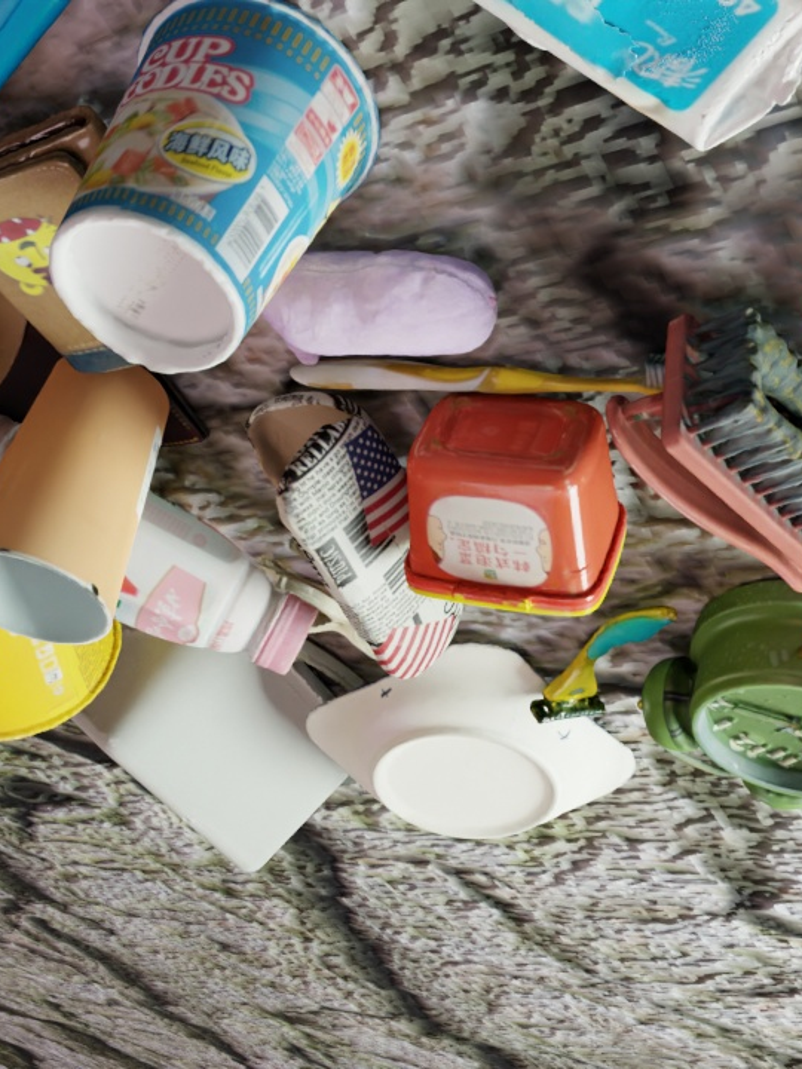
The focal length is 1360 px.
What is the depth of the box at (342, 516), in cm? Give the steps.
Opposite edges: (272, 399), (442, 654)
True span parallel to the image plane ≈ 14.6 cm
Span in the image = √((442 − 272)² + (654 − 399)²) = 306 px
Distance = focal length × true span ÷ span in the image = 1360 × 14.6 ÷ 306 = 64.9 cm
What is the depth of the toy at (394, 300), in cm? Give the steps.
Opposite edges: (264, 310), (497, 298)
True span parallel to the image plane ≈ 9.5 cm
Span in the image = √((497 − 264)² + (310 − 298)²) = 233 px
Distance = focal length × true span ÷ span in the image = 1360 × 9.5 ÷ 233 = 55.5 cm
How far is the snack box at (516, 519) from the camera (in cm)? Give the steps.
Opposite edges: (515, 395), (515, 611)
True span parallel to the image plane ≈ 9.4 cm
Span in the image = 611 − 395 = 216 px
Distance = focal length × true span ÷ span in the image = 1360 × 9.4 ÷ 216 = 59.2 cm
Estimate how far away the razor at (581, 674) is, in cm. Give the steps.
Opposite edges: (658, 606), (555, 720)
True span parallel to the image plane ≈ 8.0 cm
Span in the image = √((658 − 555)² + (720 − 606)²) = 154 px
Distance = focal length × true span ÷ span in the image = 1360 × 8.0 ÷ 154 = 70.6 cm
